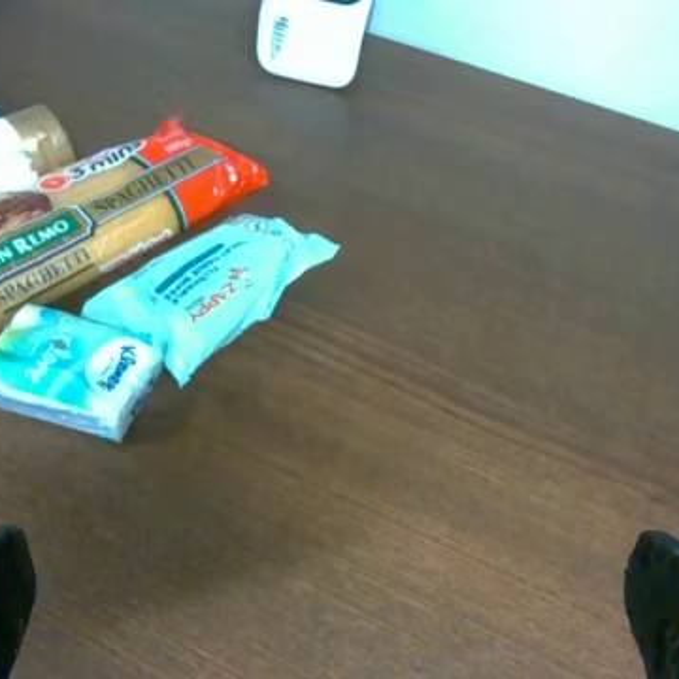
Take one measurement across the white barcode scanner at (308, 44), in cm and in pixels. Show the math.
Real size ≈ 9.1 cm
Edges: (257, 44), (361, 44)
Size in the image = 361 - 257 = 104 px
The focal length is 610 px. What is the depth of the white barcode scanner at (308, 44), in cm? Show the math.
Depth = focal length · real size / size in the image = 610 · 9.1 / 104 = 53.4 cm
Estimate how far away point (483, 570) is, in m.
0.283
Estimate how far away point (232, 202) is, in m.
0.430
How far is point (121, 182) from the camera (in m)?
0.368
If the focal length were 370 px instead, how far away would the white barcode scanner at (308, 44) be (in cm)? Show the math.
Depth = focal length · real size / size in the image = 370 · 9.1 / 104 = 32.4 cm
